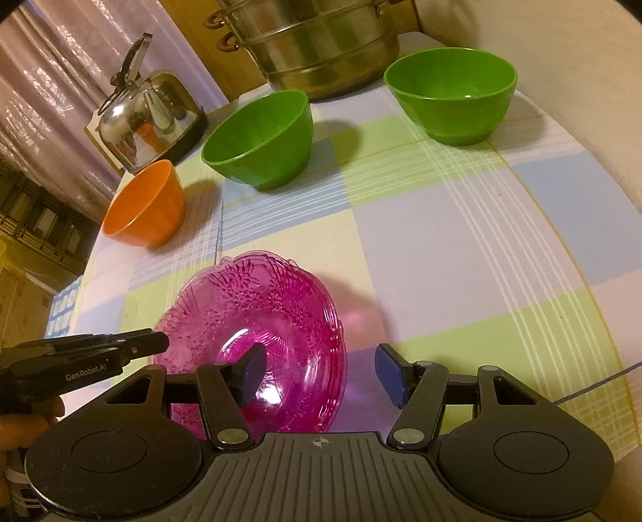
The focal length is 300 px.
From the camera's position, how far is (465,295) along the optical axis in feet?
0.700

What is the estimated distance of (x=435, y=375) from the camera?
0.278 feet

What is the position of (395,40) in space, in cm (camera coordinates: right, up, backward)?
(13.3, 40.4, -38.3)

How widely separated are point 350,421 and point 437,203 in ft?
0.683

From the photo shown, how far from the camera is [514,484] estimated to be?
0.118ft

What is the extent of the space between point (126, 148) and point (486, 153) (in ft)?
2.139

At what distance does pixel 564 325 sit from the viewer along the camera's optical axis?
0.166 metres

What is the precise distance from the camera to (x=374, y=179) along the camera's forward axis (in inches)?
12.29

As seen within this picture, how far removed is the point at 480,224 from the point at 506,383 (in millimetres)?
200

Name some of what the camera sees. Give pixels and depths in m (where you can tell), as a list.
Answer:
- large green bowl (261, 136)
- smaller green bowl (451, 96)
- stacked steel steamer pot (316, 48): 0.353 m
- orange bowl (147, 204)
- clear pink patterned bowl (261, 304)
- shiny kettle (148, 117): 0.462 m

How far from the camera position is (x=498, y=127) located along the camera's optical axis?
281mm

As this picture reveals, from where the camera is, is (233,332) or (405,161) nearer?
(233,332)

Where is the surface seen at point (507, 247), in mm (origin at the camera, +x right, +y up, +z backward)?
(160, 25, -216)

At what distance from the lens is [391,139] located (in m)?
0.337

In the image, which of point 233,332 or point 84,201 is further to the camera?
point 84,201

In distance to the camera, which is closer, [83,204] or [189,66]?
[189,66]

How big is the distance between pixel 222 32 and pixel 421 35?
452mm

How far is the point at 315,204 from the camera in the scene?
0.328m
